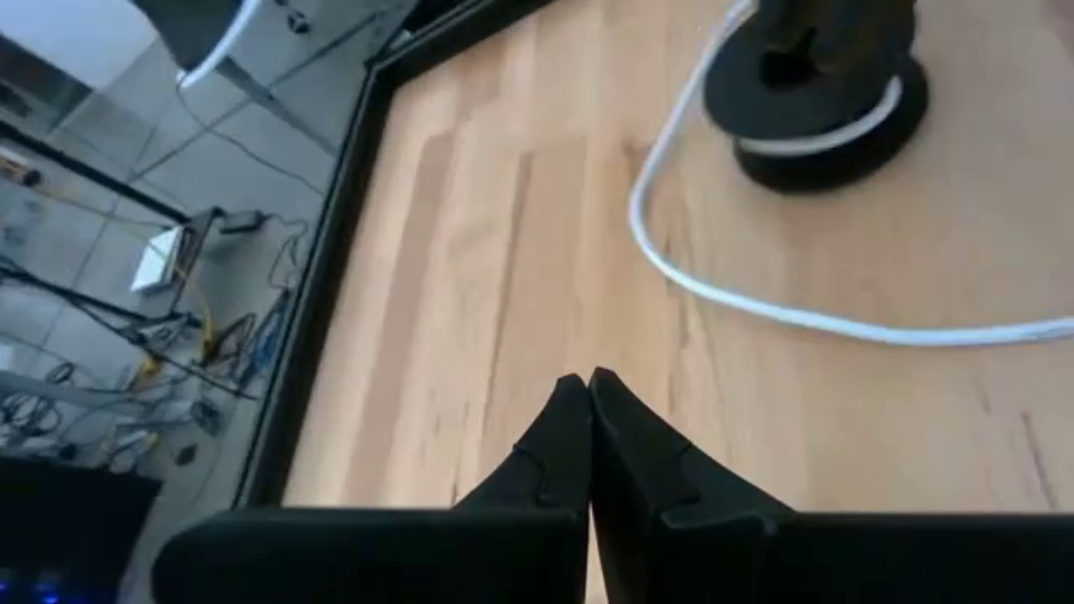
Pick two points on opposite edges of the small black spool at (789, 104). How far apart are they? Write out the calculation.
Physical span ≈ 7.5 cm
Endpoints: (707, 108), (927, 98)
Span in the image = √((927 − 707)² + (108 − 98)²) = 220 px
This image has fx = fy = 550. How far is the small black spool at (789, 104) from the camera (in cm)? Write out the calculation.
Depth = focal length × physical span / span in the image = 550 × 7.5 / 220 = 18.8 cm
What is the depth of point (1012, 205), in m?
0.161
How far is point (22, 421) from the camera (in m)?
1.920
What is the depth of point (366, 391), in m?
0.297
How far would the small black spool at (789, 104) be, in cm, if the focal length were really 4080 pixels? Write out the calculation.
Depth = focal length × physical span / span in the image = 4080 × 7.5 / 220 = 139.1 cm
